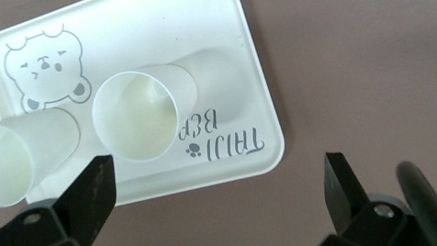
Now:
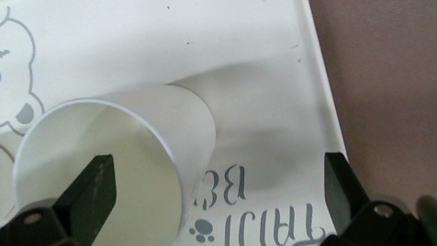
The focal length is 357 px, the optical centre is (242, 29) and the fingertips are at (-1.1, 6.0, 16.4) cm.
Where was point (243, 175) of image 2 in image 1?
[215, 115]
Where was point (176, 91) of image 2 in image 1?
[171, 68]
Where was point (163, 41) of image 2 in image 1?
[162, 39]
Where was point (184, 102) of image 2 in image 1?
[176, 74]
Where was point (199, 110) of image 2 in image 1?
[186, 78]
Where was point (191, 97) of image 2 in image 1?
[180, 71]
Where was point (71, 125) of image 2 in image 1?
[111, 95]
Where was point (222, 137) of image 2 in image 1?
[200, 92]
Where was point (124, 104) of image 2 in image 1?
[141, 78]
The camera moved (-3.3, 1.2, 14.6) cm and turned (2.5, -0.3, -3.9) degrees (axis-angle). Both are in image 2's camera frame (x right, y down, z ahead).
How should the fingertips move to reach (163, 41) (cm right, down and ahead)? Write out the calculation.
In image 1: (162, 39)
Lens distortion: small
Corrected for the turn = (162, 39) rotated by (-2.5, 0.3, 3.9) degrees = (163, 49)
Parallax in y = 49 - 41 = 8 px, too small to triangulate
Estimated depth ≈ 22.2 cm
Right of the camera = (x - centre x) * depth / focal length = (163 - 242) * 22.2 / 357 = -4.9 cm
Down from the camera = (y - centre y) * depth / focal length = (41 - 29) * 22.2 / 357 = 0.7 cm
From the fingertips = (right, down, depth) - fingertips = (-4.9, 0.7, 22.2) - (-1.1, 6.0, 16.4) = (-3.8, -5.3, 5.8) cm
Between the fingers? no
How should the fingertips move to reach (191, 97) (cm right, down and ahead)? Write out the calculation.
In image 1: (180, 71)
Lens distortion: small, but the parallax is too slight for a reliable depth
Estimated depth ≈ 20.9 cm
Right of the camera = (x - centre x) * depth / focal length = (191 - 242) * 20.9 / 357 = -3.0 cm
Down from the camera = (y - centre y) * depth / focal length = (97 - 29) * 20.9 / 357 = 4.0 cm
From the fingertips = (right, down, depth) - fingertips = (-3.0, 4.0, 20.9) - (-1.1, 6.0, 16.4) = (-1.9, -2.0, 4.5) cm
Between the fingers? no
